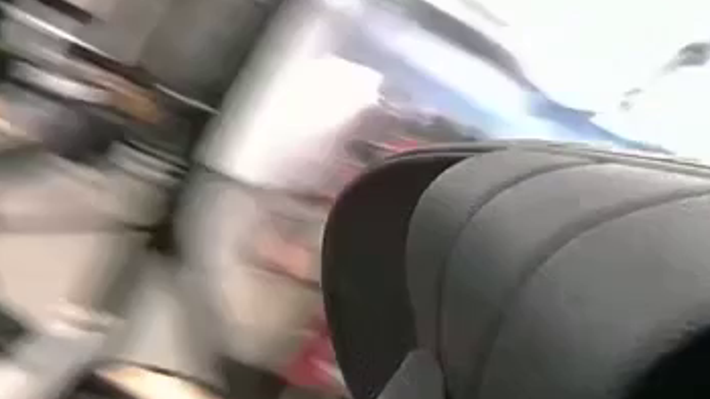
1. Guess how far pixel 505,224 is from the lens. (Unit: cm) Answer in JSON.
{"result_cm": 9.7}
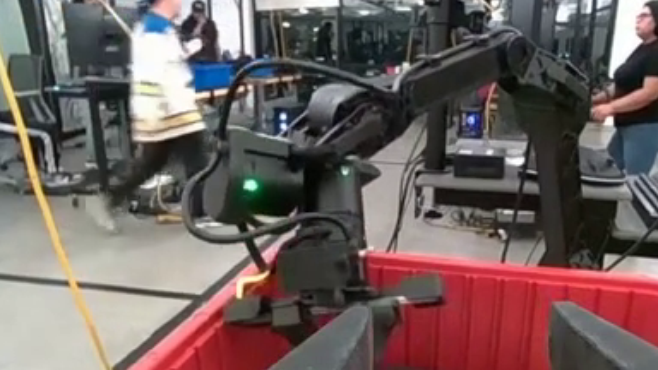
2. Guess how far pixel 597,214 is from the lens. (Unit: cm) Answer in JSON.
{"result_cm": 108.0}
